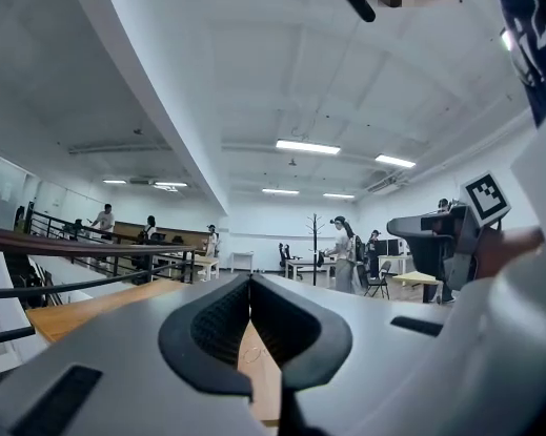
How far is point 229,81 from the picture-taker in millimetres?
2061

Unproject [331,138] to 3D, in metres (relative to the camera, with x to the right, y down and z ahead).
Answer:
(1.538, -1.965, 3.661)

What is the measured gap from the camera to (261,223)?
235.99 inches

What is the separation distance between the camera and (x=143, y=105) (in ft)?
2.880

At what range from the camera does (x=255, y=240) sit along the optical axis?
596.2 cm

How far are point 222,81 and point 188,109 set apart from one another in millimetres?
1205

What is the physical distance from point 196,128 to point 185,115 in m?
0.397

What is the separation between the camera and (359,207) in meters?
6.355

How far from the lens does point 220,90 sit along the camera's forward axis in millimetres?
2217

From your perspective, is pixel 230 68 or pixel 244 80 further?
pixel 244 80

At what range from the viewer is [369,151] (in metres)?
4.124

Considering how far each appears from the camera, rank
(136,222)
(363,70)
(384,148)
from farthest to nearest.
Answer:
(136,222) → (384,148) → (363,70)

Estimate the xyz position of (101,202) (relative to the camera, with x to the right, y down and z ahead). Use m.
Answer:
(-6.975, -0.436, 4.296)

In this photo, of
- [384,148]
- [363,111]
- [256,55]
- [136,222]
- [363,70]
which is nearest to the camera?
[256,55]

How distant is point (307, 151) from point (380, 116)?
194.5 centimetres

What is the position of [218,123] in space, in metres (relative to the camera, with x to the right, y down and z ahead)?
(-1.161, -2.082, 2.975)

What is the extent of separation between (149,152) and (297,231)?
570.0 cm

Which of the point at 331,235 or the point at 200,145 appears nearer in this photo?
the point at 200,145

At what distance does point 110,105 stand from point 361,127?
566.6 centimetres

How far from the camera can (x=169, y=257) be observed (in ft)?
8.094

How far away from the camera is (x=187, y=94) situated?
133.0cm

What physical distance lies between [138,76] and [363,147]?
16.188 feet

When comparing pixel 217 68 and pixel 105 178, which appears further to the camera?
pixel 105 178
